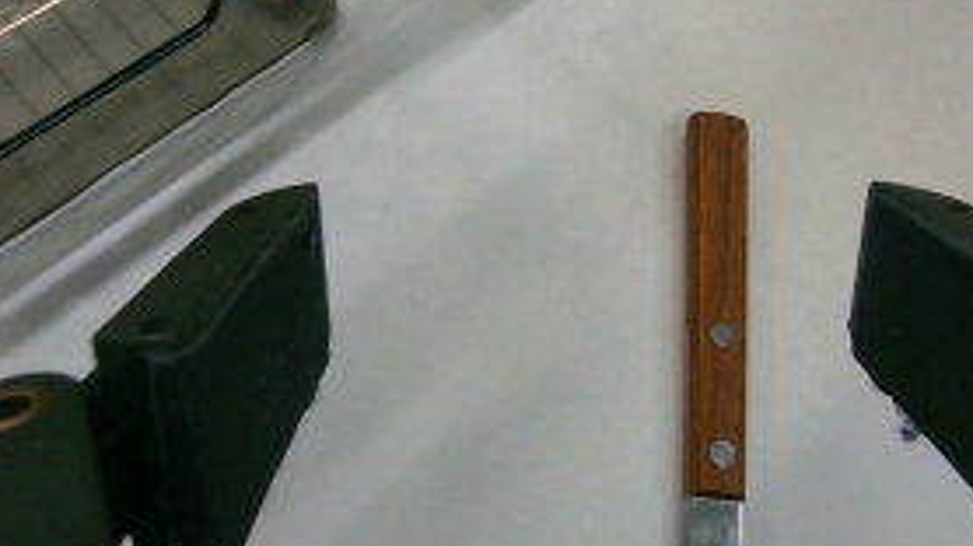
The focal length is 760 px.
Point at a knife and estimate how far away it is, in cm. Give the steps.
Location: (719, 295)
Edges: (688, 353), (744, 353)
Span in the image = 744 - 688 = 56 px
Actual span ~ 1.3 cm
Depth = focal length * actual span / span in the image = 760 * 1.3 / 56 = 17.6 cm
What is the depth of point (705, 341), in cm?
18.1
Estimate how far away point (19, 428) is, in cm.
6.0
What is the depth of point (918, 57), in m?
0.238
